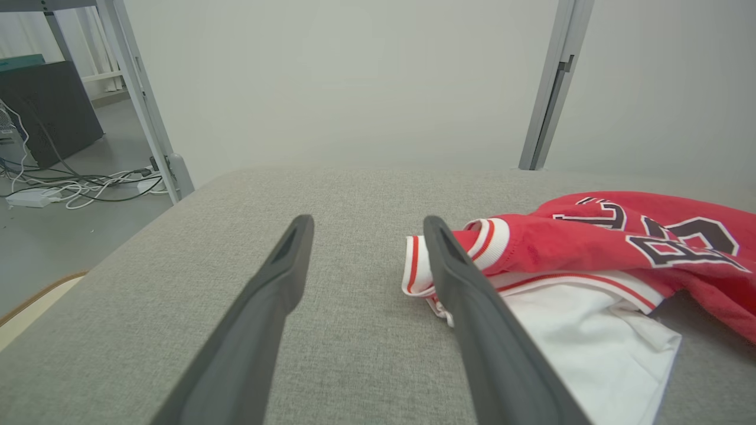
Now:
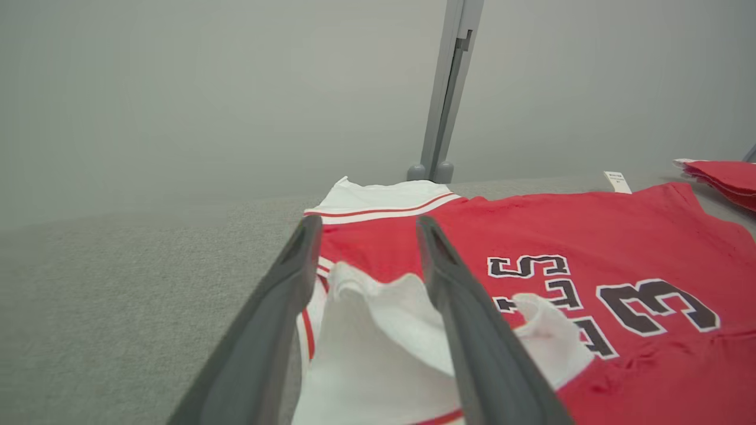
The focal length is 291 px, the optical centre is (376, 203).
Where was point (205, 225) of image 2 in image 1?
[370, 169]
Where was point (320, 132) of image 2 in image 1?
[436, 134]
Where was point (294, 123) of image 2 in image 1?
[418, 125]
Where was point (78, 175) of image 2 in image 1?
[271, 152]
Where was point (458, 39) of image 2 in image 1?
[561, 62]
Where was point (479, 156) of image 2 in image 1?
[577, 166]
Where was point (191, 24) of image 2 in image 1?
[362, 55]
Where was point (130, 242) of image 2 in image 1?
[331, 172]
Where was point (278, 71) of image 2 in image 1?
[413, 86]
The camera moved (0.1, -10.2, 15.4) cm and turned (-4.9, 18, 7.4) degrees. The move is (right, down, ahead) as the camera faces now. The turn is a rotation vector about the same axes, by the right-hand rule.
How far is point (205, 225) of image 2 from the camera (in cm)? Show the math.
Match in image 1: (370, 169)
Lens distortion: small
Without the rotation = (370, 169) rotated by (4.9, -18, -7.4) degrees = (268, 148)
Shift in y = 148 - 225 = -77 px
Pixels from centre = 148 - 203 = -55 px
Depth = (focal length × move down - pixels from centre × move ahead) / shift = (291 × (-10.2) - (-55) × 15.4) / (-77) = (-2968.2 - (-847)) / (-77) = -2121.2 / (-77) = 27.5 cm
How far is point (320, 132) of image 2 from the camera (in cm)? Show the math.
Match in image 1: (436, 134)
Lens distortion: small
Without the rotation = (436, 134) rotated by (4.9, -18, -7.4) degrees = (333, 106)
Shift in y = 106 - 132 = -26 px
Pixels from centre = 106 - 203 = -97 px
Depth = (focal length × move down - pixels from centre × move ahead) / shift = (291 × (-10.2) - (-97) × 15.4) / (-26) = (-2968.2 - (-1493.8)) / (-26) = -1474.4 / (-26) = 56.7 cm
